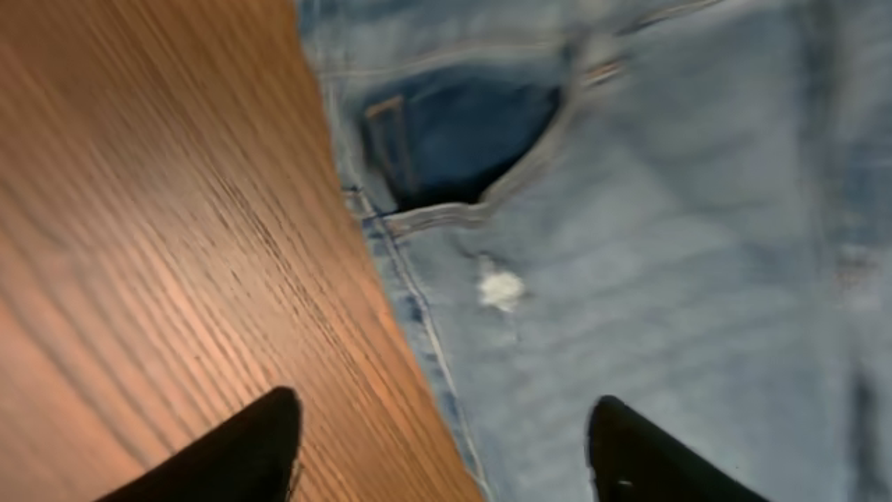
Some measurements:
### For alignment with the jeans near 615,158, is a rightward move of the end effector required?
Yes

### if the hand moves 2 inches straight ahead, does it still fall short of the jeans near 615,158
Yes

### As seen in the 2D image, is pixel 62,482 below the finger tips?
Yes

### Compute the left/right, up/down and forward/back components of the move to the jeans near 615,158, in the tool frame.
Right: 2.9 inches, up: 0.9 inches and forward: 4.9 inches

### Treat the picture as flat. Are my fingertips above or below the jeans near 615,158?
Below

